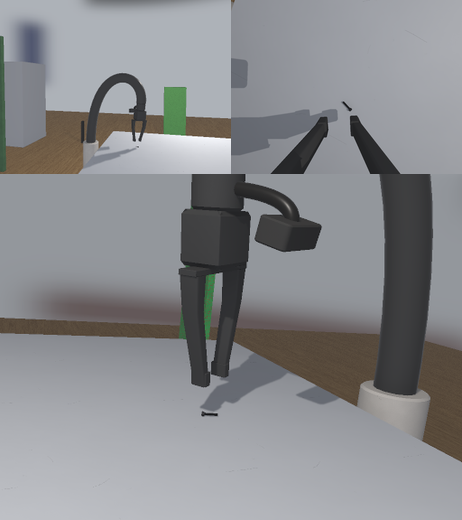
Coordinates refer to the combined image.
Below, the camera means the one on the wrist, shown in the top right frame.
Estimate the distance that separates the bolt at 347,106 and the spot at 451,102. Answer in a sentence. I'd say 14.3 cm.
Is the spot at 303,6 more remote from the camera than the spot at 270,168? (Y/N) N
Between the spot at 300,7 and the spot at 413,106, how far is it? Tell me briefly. Best guess: 20.4 cm.
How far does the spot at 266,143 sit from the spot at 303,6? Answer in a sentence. I'd say 22.6 cm.
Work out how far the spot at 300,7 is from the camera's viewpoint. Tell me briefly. Depth: 17.0 cm.
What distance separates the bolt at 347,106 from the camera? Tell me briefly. Roughly 19.2 cm.
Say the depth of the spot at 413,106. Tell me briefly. Roughly 18.6 cm from the viewpoint.
